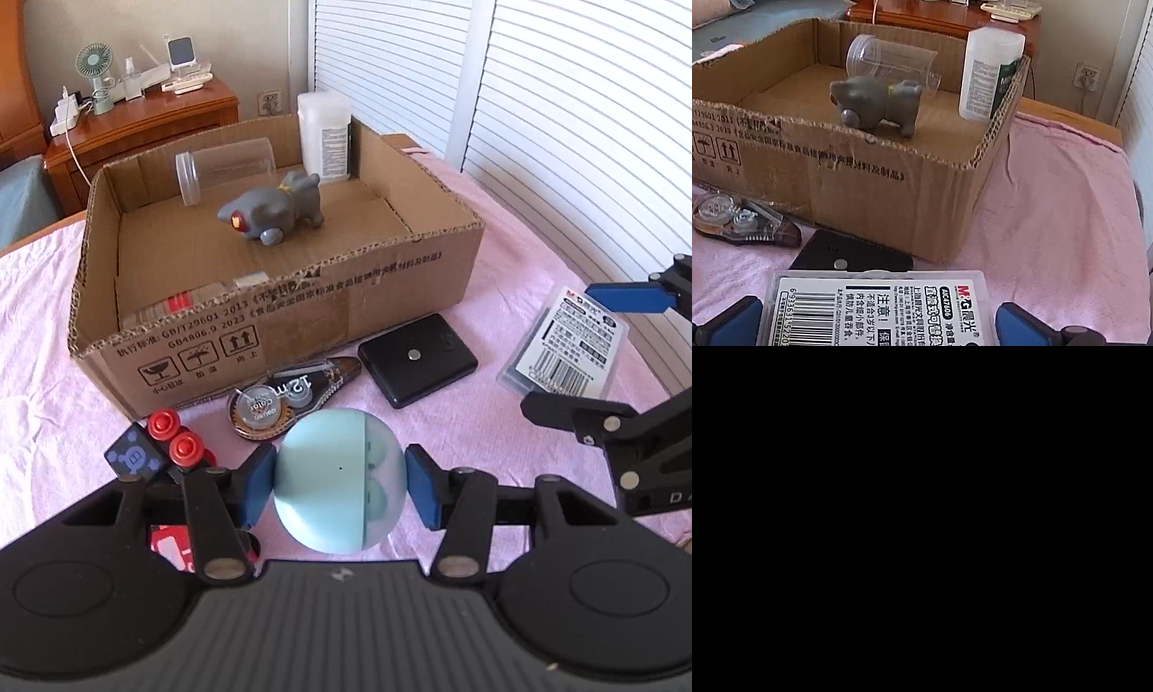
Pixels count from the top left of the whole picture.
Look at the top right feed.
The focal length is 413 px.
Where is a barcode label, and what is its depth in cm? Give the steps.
Position in the image: (876, 328)
Opposite edges: (763, 327), (991, 329)
Size in pixels = sqrt((991 - 763)**2 + (329 - 327)**2) = 228 px
Physical size ~ 7.7 cm
Depth = focal length * physical size / size in pixels = 413 * 7.7 / 228 = 13.9 cm
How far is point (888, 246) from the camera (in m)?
0.260
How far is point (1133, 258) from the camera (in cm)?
26.7
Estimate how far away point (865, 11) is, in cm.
94.2
